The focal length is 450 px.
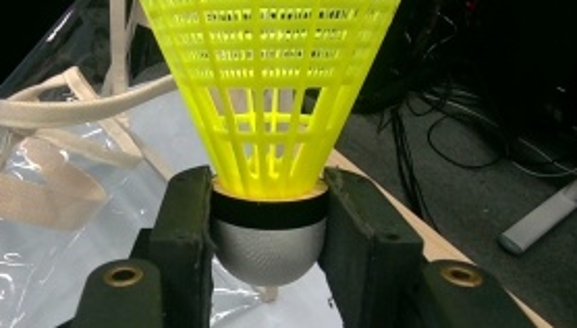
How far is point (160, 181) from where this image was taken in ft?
1.36

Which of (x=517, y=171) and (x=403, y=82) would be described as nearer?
(x=517, y=171)

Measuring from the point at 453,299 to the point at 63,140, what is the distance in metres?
0.25

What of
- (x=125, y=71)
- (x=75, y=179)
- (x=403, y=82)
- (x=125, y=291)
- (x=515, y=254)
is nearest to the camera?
(x=125, y=291)

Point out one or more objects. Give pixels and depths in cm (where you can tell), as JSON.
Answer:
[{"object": "shuttlecock", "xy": [268, 86]}, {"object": "bag", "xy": [28, 221], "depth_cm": 24.8}]

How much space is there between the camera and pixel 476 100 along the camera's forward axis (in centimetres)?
190.2

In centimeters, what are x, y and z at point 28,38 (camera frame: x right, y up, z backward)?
(-67.6, 32.8, -110.2)

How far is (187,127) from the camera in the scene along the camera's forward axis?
47.4cm

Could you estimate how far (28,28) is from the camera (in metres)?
1.08

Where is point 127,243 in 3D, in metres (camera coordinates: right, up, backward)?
(-0.132, -0.066, -0.356)

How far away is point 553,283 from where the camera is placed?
1.29 metres

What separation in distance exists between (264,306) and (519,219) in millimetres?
1320

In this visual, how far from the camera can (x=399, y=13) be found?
1.59 meters

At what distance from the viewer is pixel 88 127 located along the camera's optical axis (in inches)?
12.52

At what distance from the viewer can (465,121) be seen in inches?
70.55

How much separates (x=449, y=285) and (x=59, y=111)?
0.15 meters

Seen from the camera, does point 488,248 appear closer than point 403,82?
Yes

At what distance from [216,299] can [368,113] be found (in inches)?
57.23
